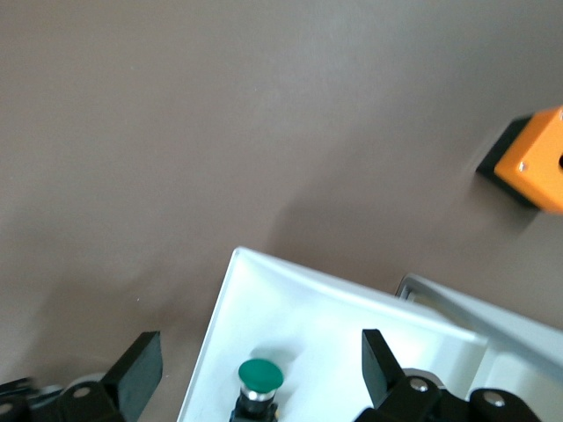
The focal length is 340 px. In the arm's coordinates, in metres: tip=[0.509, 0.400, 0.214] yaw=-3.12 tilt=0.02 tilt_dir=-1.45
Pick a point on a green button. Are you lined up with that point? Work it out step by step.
Green button: pixel (260, 375)
Spot straight below the gripper: (269, 266)
Gap right in the picture ≈ -0.008 m
Gap up in the picture ≈ -0.089 m
Picture right, in the arm's axes = (cos(yaw), sin(yaw)) = (cos(-3.12), sin(-3.12)) = (-1.000, -0.022)
Picture up, in the arm's axes = (-sin(yaw), cos(yaw)) = (0.022, -1.000)
Move = gap right * picture right + gap up * picture up = -0.008 * (-1.000, -0.022) + (-0.089) * (0.022, -1.000) = (0.006, 0.089) m
Target = tip + move = (0.509, 0.400) + (0.006, 0.089) = (0.515, 0.489) m
Distance to move = sqrt(0.006^2 + 0.089^2) = 0.089 m
Lined up (within 0.02 m)? 0.089 >= 0.02, so no
